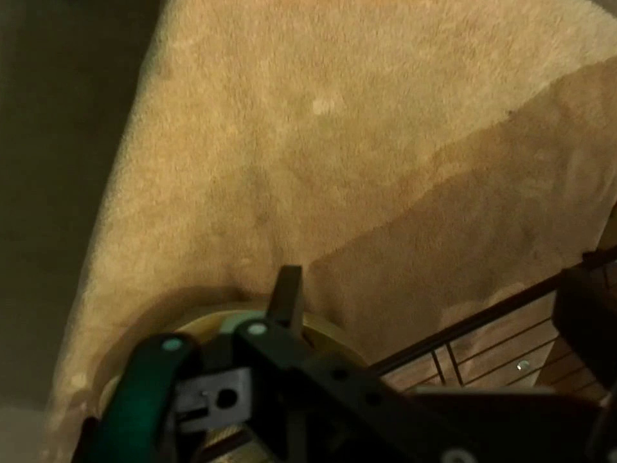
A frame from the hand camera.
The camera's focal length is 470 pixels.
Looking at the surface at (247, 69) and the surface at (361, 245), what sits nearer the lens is the surface at (247, 69).
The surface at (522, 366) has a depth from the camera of 68.0 centimeters.
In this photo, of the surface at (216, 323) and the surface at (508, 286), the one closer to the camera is the surface at (216, 323).
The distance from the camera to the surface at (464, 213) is 57.1 centimeters.
